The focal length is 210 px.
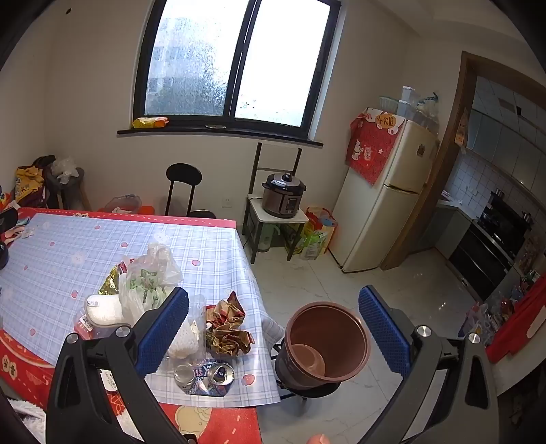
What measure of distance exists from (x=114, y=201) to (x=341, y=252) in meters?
1.934

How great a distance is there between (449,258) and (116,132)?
13.076 feet

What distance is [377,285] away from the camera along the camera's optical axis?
172.6 cm

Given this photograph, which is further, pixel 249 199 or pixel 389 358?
pixel 249 199

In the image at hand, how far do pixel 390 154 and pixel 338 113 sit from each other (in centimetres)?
57.6

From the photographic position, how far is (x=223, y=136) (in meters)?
1.369

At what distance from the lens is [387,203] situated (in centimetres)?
138.3

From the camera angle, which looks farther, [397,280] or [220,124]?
[397,280]

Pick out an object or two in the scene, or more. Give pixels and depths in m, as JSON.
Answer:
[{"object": "crumpled gold-and-brown wrapper", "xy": [229, 328], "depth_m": 0.382}, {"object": "round brown plastic bin", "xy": [326, 342], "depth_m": 0.656}, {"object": "dented silver can", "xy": [222, 374], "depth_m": 0.329}]

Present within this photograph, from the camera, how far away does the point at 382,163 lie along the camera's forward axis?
1.306m

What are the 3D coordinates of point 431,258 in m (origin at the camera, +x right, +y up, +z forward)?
(2.228, -0.432, 2.298)

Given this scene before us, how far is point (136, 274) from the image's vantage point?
329 mm

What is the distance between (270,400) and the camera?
0.311m

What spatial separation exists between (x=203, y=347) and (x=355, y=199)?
5.184ft

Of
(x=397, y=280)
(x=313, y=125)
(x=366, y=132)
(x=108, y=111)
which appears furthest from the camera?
(x=397, y=280)

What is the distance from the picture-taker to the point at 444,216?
207.7 centimetres

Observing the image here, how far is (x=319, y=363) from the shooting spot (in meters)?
0.671

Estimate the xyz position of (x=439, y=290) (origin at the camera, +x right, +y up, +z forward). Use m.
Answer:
(1.972, -0.739, 1.800)
